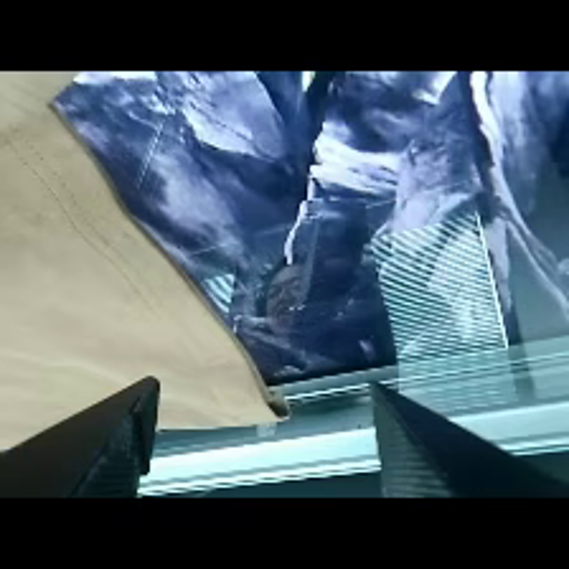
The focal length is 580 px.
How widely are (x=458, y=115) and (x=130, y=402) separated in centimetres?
13.3

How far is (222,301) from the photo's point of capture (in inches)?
10.11

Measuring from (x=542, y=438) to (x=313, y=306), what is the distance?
14.5cm

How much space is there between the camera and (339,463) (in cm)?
33.1

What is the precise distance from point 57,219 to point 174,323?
0.072 m

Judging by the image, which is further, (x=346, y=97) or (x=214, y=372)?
(x=214, y=372)

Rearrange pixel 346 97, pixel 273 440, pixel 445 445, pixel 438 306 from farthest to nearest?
pixel 273 440
pixel 438 306
pixel 346 97
pixel 445 445

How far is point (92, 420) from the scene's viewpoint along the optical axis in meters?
0.131

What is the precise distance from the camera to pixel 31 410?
0.337m

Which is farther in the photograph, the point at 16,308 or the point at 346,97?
the point at 16,308

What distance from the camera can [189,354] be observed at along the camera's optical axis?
0.934 feet

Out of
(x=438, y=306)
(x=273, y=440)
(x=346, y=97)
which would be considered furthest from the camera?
(x=273, y=440)

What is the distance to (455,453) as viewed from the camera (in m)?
0.117

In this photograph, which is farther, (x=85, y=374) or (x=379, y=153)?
(x=85, y=374)

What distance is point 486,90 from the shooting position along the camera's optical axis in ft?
0.582

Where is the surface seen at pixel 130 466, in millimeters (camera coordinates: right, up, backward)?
(-29, -37, -144)

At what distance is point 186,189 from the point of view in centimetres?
21.4

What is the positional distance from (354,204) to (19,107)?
0.392 ft

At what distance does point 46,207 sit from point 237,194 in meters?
0.075

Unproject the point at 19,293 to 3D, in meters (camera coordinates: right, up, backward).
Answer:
(-0.104, 0.010, -0.263)

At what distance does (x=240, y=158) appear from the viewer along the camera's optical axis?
0.662 ft

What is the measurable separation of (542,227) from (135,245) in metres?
0.154

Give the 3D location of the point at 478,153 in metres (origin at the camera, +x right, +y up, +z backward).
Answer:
(0.076, 0.054, -0.193)
